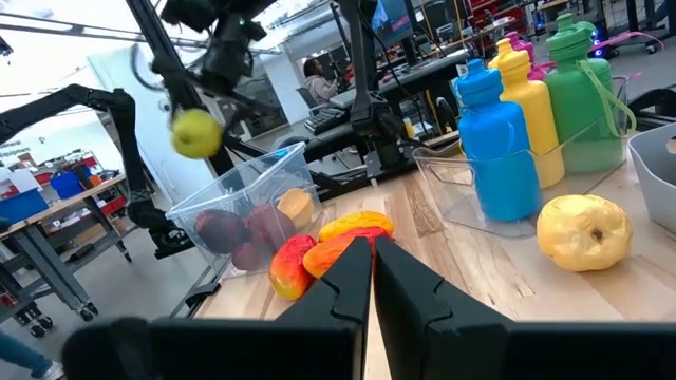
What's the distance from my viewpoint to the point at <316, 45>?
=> 16.2 ft.
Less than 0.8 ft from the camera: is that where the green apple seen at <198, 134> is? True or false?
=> False.
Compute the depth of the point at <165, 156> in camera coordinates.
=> 13.3 ft.
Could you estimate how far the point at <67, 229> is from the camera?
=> 10.9 ft.
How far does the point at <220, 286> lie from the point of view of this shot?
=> 1.9 ft.
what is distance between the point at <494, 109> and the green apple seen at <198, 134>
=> 1.5 ft.
